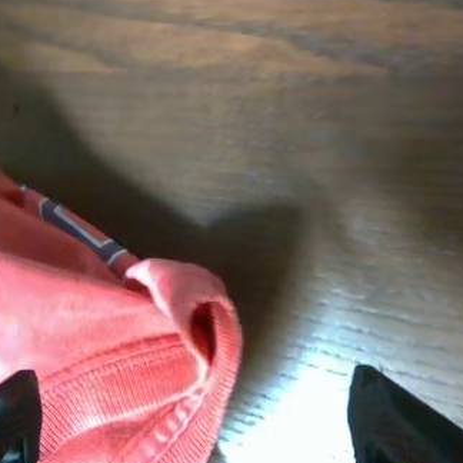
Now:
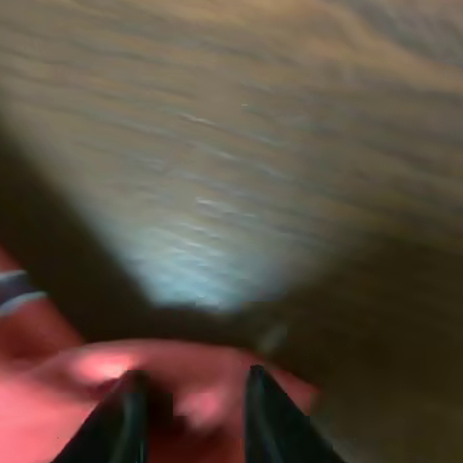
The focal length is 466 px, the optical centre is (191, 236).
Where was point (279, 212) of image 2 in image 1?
[268, 165]
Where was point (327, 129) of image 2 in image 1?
[286, 111]
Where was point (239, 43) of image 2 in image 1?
[227, 74]
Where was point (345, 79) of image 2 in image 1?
[290, 81]
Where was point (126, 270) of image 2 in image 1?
[185, 222]
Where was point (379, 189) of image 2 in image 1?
[321, 139]
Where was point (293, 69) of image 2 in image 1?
[260, 81]
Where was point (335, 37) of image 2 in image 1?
[280, 59]
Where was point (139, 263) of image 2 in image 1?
[192, 216]
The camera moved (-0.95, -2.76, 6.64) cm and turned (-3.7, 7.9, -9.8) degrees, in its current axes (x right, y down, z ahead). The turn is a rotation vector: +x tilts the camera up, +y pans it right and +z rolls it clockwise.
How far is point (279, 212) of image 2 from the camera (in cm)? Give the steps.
In image 1: (268, 165)
Lens distortion: small
With the camera's turn undone = (268, 165) rotated by (3.7, -7.9, 9.8) degrees = (217, 144)
Shift in y = 144 − 212 = -68 px
Pixels from centre = 144 − 236 = -92 px
Depth = (focal length × move down − pixels from centre × move ahead) / shift = (466 × (-2.76) − (-92) × 6.64) / (-68) = (-1286.16 − (-610.88)) / (-68) = -675.28 / (-68) = 9.9 cm
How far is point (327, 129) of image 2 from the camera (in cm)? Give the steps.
In image 1: (286, 111)
Lens distortion: small
With the camera's turn undone = (286, 111) rotated by (3.7, -7.9, 9.8) degrees = (244, 94)
Shift in x = 244 − 327 = -83 px
Pixels from centre = 244 − 191 = 53 px
Depth = (focal length × move right − pixels from centre × move ahead) / shift = (466 × (-0.95) − 53 × 6.64) / (-83) = (-442.7 − 351.92) / (-83) = -794.62 / (-83) = 9.6 cm
